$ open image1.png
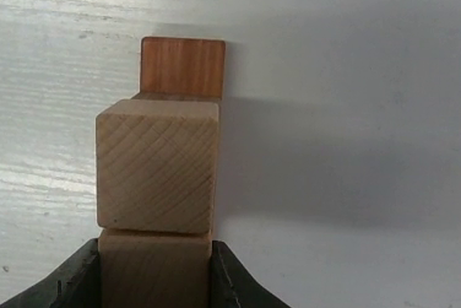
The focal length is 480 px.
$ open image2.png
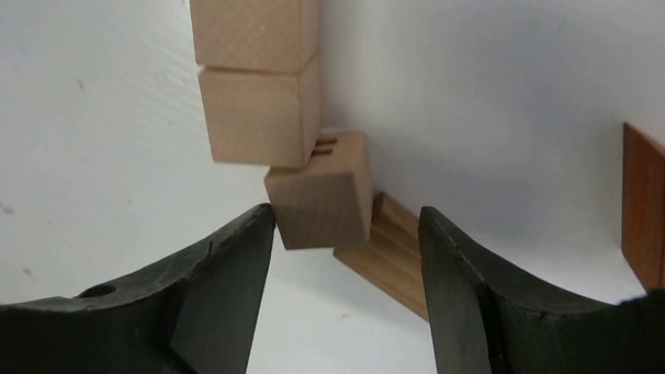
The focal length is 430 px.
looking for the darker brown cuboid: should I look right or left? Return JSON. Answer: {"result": "right"}
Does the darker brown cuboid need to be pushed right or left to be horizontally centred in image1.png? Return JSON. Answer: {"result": "right"}
